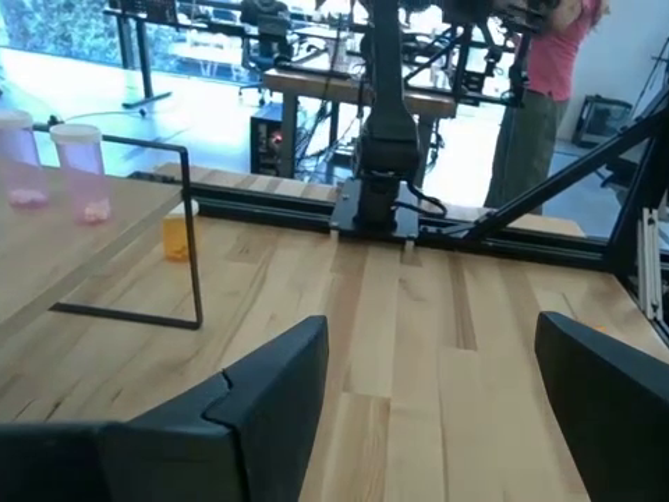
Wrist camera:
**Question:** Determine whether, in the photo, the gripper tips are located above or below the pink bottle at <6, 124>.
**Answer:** below

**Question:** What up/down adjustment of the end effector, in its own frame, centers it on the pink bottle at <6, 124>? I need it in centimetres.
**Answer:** up by 3.7

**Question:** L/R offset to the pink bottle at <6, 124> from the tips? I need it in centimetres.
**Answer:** left by 25.0

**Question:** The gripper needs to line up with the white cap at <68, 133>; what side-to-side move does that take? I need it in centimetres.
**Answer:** left by 20.5

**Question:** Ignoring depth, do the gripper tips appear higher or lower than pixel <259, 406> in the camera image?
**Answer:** higher

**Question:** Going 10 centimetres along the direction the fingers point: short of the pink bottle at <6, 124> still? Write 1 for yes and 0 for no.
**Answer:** 1

